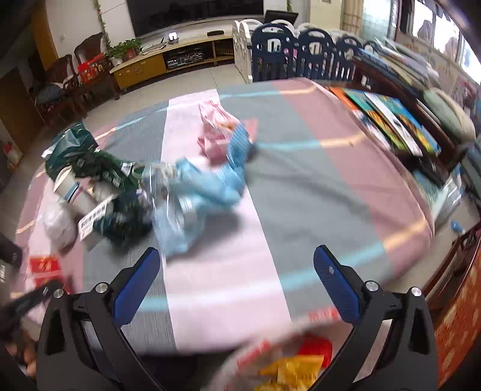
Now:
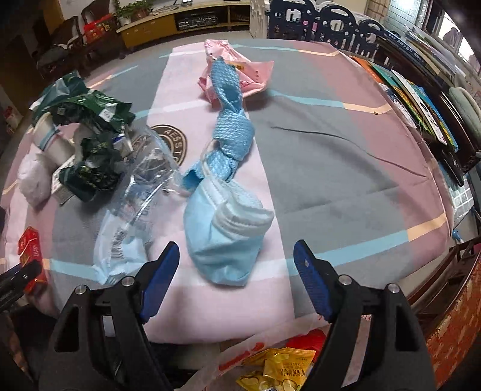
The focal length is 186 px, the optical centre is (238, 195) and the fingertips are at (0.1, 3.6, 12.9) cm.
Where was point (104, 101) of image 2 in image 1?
[120, 160]
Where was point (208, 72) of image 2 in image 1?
[205, 134]
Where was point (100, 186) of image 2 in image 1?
[131, 234]
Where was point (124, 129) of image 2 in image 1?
[139, 183]
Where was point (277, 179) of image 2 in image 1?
[267, 220]
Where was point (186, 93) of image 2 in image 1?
[188, 149]
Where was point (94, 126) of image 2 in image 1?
[114, 179]
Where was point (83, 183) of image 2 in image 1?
[116, 233]
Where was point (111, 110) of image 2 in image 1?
[128, 168]
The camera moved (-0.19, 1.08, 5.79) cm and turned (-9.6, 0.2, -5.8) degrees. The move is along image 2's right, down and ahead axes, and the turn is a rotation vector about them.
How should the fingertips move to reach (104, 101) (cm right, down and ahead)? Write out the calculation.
Same point in image 1: (120, 160)
Lens distortion: too large to triangulate
Depth by eye ~ 16.4 cm
Right of the camera ~ -16.7 cm
Down from the camera ~ -11.8 cm
Offset = (right, down, depth) - fingertips = (-16.7, -11.8, 16.4) - (0.1, 3.6, 12.9) = (-16.8, -15.4, 3.5) cm
Would the fingertips close on that exact spot? no
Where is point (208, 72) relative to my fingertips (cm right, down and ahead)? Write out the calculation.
Same point in image 1: (205, 134)
Lens distortion: too large to triangulate
Depth by eye ~ 19.5 cm
Right of the camera ~ -3.7 cm
Down from the camera ~ -15.4 cm
Offset = (right, down, depth) - fingertips = (-3.7, -15.4, 19.5) - (0.1, 3.6, 12.9) = (-3.8, -19.0, 6.6) cm
Would the fingertips close on that exact spot? no
